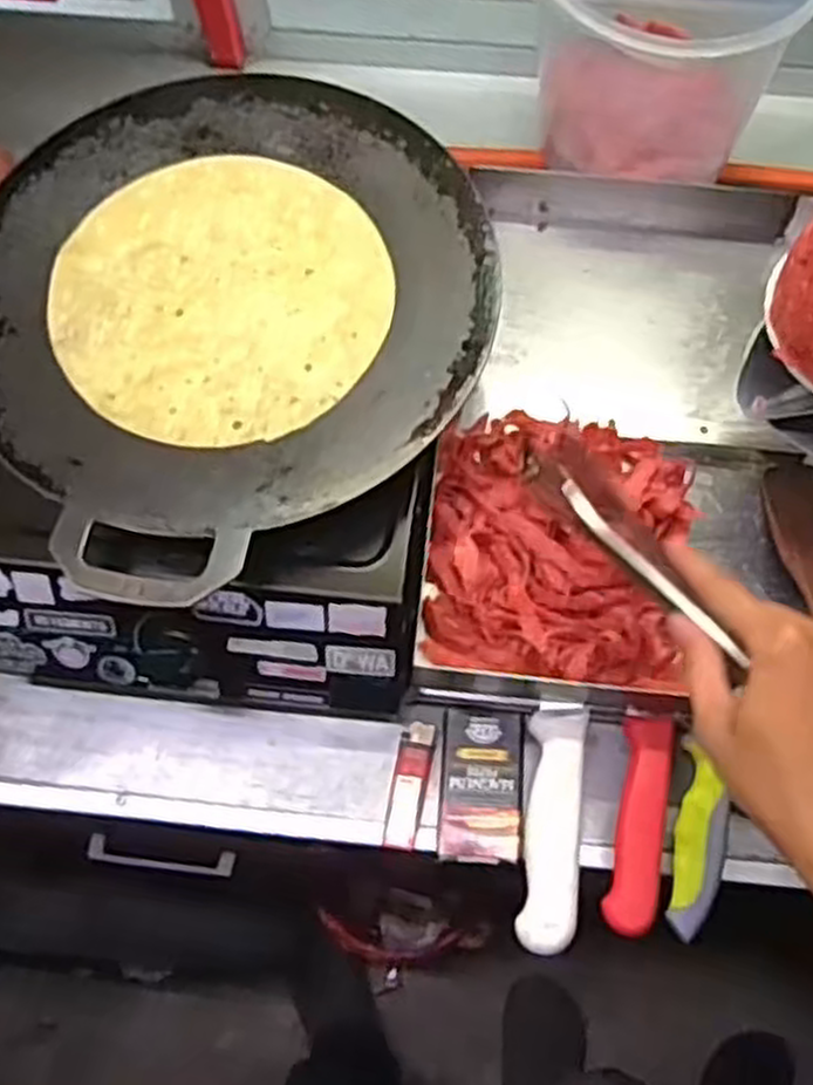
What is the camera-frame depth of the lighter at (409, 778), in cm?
60.5
